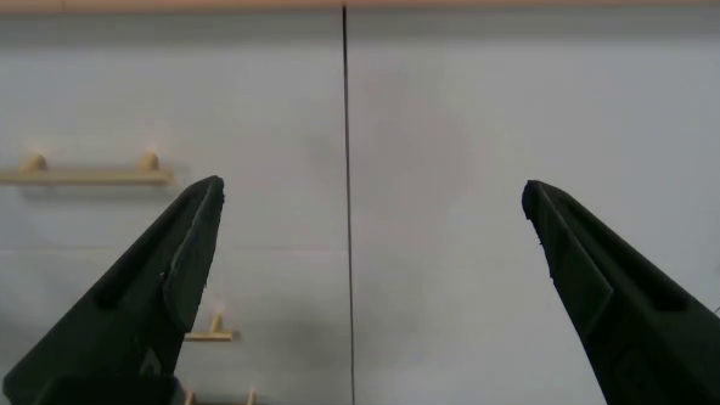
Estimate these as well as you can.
Pixel (26, 220) lies at roughly 15.4 inches from the camera.
Pixel (476, 157) and pixel (151, 259) differ in depth, and the closer of them is pixel (151, 259).
From the viewpoint of this photo, pixel (411, 130) is 13.4 inches away.
Pixel (110, 224) appears at a camera distance of 15.7 inches.
Of pixel (184, 241) and pixel (393, 245), the one farther from the camera is pixel (393, 245).
Between pixel (411, 130) and pixel (26, 220), the distance is 15.6 inches.
